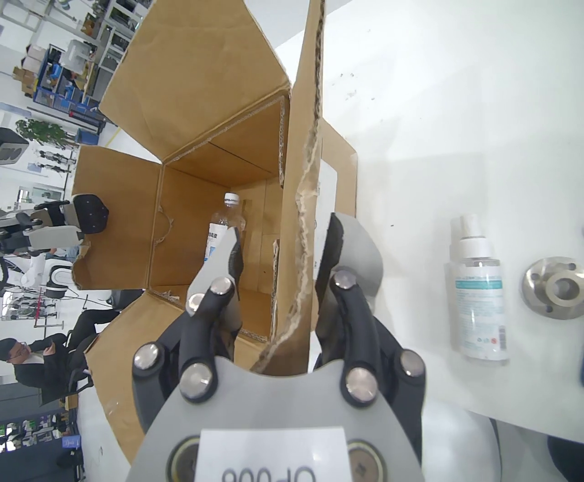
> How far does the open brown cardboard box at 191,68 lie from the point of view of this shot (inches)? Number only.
8.4
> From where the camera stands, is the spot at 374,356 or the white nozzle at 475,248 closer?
spot at 374,356
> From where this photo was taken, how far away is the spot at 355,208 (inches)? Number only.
12.4
